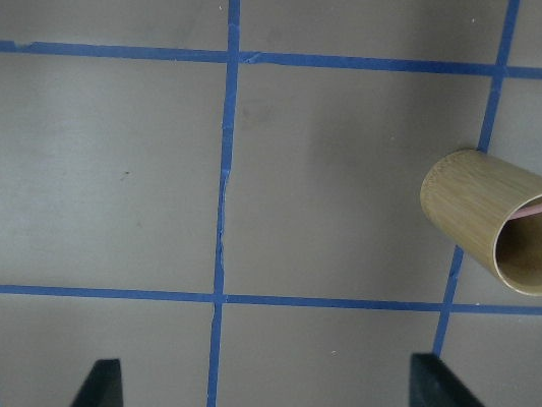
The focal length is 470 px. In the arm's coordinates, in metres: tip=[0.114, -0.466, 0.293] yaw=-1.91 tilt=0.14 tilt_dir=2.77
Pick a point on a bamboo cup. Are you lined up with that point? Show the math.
Bamboo cup: at (473, 192)
Going straight down, the gripper lands at: (242, 177)
Gap right in the image ≈ 0.179 m
Gap up in the image ≈ 0.002 m
Image right, in the arm's axes = (cos(yaw), sin(yaw)) = (cos(-1.91), sin(-1.91)) = (-0.333, -0.943)
Image up, in the arm's axes = (-sin(yaw), cos(yaw)) = (0.943, -0.333)
Move = gap right × image right + gap up × image up = 0.179 × (-0.333, -0.943) + 0.002 × (0.943, -0.333) = (-0.058, -0.169) m
Target = tip + move = (0.114, -0.466) + (-0.058, -0.169) = (0.056, -0.635) m
Distance to move = √((-0.058)² + (-0.169)²) = 0.179 m
Lined up (within 0.02 m)? 0.179 ≥ 0.02, so no
